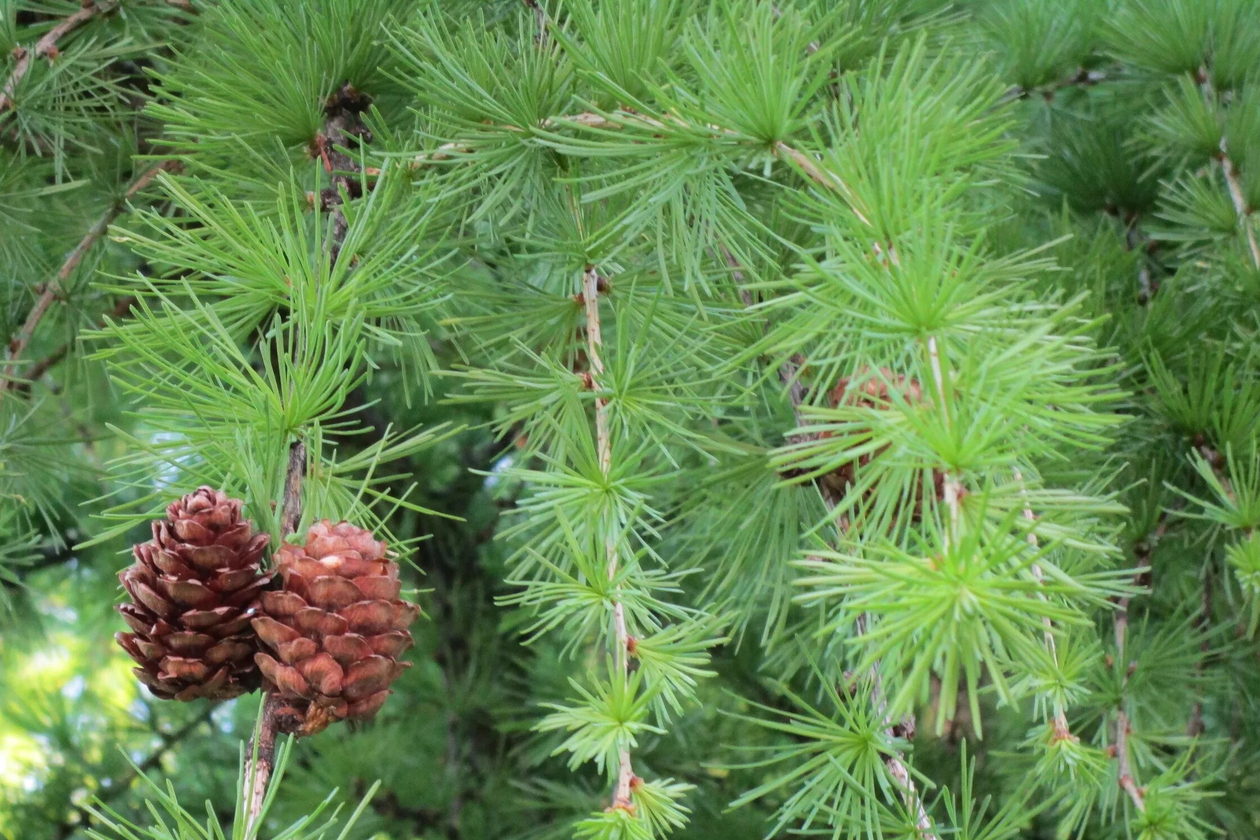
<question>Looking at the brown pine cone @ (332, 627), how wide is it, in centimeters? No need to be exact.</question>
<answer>roughly 2 centimeters</answer>
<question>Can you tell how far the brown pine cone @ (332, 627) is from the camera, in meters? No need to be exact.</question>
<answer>The camera is 0.24 meters from the brown pine cone @ (332, 627).</answer>
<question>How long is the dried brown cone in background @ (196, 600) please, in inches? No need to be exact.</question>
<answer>Estimated 1 inch.</answer>
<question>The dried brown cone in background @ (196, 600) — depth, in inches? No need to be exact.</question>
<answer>Somewhere near 10 inches.</answer>
